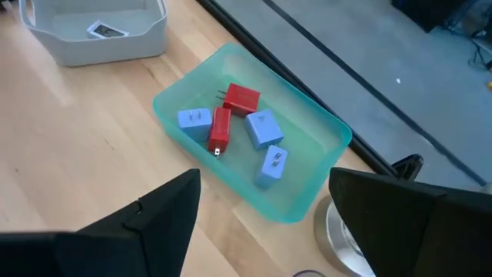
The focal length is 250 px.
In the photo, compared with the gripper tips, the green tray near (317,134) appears higher.
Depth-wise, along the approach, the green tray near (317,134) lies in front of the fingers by 31.9 cm.
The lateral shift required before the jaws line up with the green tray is 11.6 cm right.
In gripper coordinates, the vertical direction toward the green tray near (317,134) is down.
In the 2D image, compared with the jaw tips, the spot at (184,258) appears lower.
